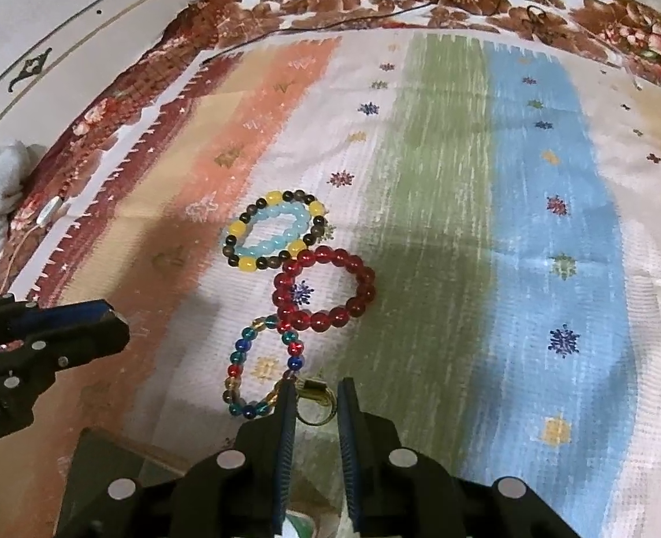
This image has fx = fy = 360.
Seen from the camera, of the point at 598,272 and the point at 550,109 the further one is the point at 550,109.
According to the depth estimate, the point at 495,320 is 21 cm from the camera.
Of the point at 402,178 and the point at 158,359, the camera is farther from the point at 402,178.
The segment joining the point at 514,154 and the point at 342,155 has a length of 17 cm.
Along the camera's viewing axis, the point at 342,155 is 33 cm out.
